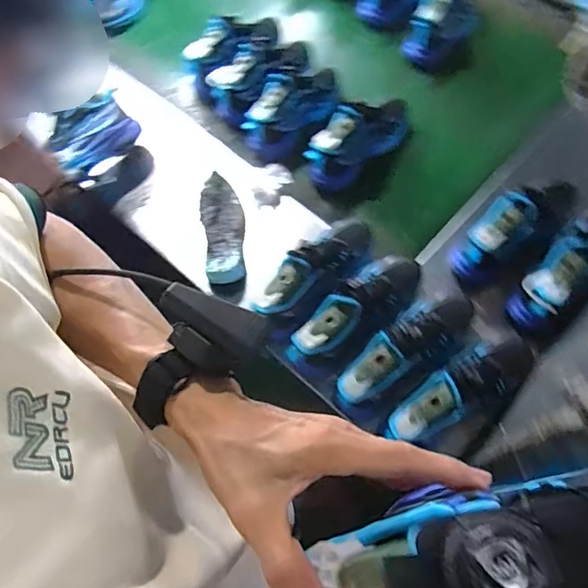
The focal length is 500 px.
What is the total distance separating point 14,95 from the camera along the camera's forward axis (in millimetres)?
1148

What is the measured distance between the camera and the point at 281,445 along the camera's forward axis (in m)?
0.280

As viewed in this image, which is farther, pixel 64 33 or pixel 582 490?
pixel 64 33

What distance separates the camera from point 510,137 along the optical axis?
39.25 inches

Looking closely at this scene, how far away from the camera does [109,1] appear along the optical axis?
4.084 ft

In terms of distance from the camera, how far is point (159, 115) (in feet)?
3.317

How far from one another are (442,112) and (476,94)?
0.078 meters

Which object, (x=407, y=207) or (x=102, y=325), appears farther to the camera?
(x=407, y=207)

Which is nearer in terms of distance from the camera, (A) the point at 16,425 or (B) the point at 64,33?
(A) the point at 16,425

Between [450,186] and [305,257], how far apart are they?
377 millimetres

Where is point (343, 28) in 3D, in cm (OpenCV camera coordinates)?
(11.8, -63.4, 119.9)

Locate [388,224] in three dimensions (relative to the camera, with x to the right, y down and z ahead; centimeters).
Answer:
(17.7, -13.1, 94.0)

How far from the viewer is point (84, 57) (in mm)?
1167

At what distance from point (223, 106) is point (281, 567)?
91.7cm

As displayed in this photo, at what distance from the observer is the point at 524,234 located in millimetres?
765

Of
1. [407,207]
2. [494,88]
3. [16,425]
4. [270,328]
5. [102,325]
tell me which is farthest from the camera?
[494,88]

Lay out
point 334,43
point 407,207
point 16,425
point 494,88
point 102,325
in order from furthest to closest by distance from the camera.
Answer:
1. point 334,43
2. point 494,88
3. point 407,207
4. point 102,325
5. point 16,425

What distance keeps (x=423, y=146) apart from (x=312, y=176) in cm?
25.4

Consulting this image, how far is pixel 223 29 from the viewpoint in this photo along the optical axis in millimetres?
1027

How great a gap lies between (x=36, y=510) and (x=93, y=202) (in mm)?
828

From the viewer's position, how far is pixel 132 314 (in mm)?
347

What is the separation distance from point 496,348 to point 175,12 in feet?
3.590

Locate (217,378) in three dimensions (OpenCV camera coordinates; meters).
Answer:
(-0.051, 0.057, 0.339)
